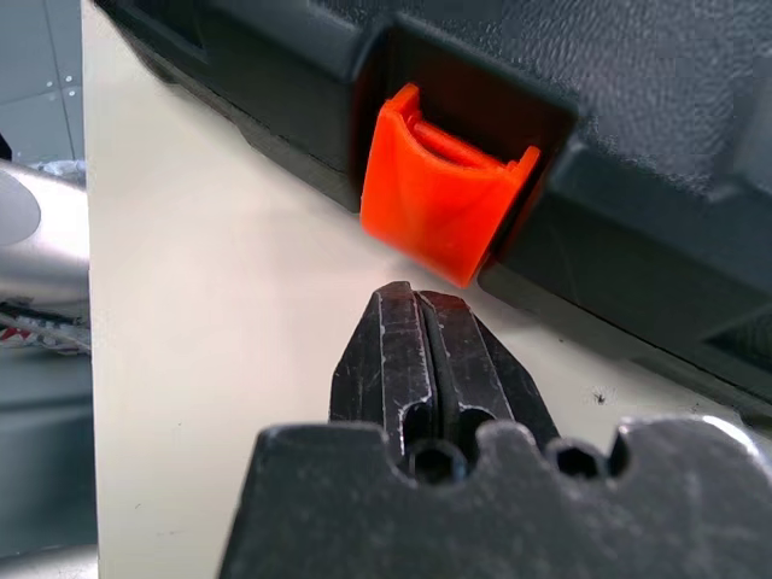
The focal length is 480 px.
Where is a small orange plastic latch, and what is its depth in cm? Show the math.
Position in the image: (438, 198)
Opposite edges: (372, 148), (502, 219)
Size in pixels = √((502 - 372)² + (219 - 148)²) = 148 px
Real size ≈ 2.7 cm
Depth = focal length × real size / size in pixels = 480 × 2.7 / 148 = 8.8 cm
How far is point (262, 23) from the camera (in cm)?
8.5
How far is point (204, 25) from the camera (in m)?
0.095
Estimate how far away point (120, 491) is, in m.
0.118
